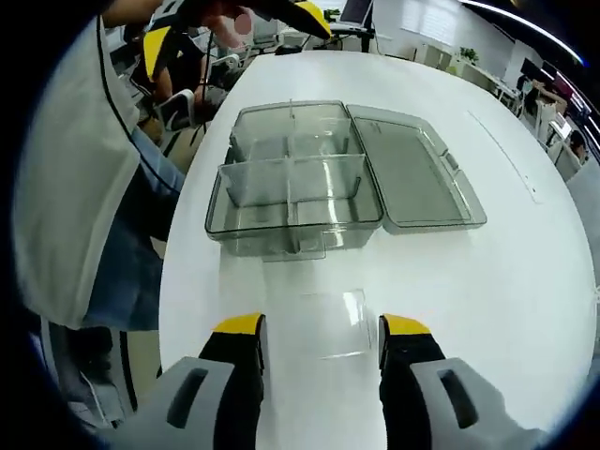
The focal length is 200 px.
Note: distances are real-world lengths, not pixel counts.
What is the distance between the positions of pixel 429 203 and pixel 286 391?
0.20 meters

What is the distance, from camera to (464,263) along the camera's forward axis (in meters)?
0.15

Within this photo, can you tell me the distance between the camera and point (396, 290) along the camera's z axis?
0.465ft

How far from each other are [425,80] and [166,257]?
0.73 m

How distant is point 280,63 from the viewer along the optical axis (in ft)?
1.39

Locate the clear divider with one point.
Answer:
[330,323]

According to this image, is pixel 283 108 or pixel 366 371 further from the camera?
pixel 283 108

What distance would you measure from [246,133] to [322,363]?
9.68 inches

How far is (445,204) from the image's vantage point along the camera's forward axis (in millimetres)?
168

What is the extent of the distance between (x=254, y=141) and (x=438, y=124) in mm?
307

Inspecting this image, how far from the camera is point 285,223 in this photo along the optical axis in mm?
169

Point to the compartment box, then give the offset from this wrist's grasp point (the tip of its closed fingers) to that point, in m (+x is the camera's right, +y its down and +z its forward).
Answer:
(295, 202), offset (-0.029, -0.080, 0.052)

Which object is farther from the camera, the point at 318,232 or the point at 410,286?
the point at 410,286

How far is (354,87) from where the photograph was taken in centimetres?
31.7

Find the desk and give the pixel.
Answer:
[525, 309]

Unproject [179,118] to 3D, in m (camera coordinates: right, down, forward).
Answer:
(-0.781, -0.632, 0.802)

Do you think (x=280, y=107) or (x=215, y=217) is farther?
(x=280, y=107)

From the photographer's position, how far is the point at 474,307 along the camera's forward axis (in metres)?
0.13

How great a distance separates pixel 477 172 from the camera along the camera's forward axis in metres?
0.21

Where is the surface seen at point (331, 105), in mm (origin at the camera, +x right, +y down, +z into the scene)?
(18, -139, 192)
